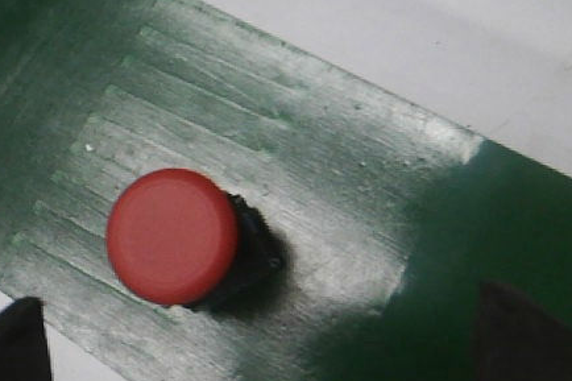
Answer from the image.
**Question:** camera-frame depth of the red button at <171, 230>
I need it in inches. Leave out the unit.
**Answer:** 6.8

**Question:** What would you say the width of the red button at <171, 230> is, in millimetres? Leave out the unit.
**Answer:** 37

